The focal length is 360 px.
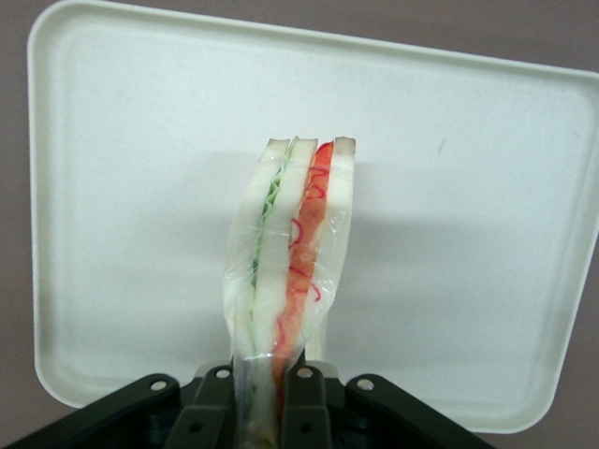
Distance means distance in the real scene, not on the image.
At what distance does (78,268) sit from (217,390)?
18.7 centimetres

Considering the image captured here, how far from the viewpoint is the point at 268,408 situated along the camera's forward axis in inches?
4.51

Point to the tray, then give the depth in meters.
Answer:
[467, 187], 0.249 meters

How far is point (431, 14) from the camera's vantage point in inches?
8.96

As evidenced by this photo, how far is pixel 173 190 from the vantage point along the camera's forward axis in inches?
9.38

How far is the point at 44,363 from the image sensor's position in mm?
252

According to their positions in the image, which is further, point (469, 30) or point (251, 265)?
point (469, 30)

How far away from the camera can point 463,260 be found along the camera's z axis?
0.258 meters

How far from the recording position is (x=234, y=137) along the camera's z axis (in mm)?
234

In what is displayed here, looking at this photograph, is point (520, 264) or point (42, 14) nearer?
point (42, 14)

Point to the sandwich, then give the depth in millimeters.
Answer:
[291,253], 136 millimeters

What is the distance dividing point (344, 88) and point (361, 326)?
16.5 cm

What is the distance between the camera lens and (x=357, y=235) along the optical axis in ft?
0.822

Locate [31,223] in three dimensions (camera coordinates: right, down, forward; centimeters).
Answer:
(-17.9, -0.4, 23.9)

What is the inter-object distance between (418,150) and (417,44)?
6.6cm

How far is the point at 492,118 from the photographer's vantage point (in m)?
0.241

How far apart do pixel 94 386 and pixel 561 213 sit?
1.167 feet

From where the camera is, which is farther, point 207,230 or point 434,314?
point 434,314

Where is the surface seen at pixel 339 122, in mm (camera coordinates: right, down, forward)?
(24, -70, 236)
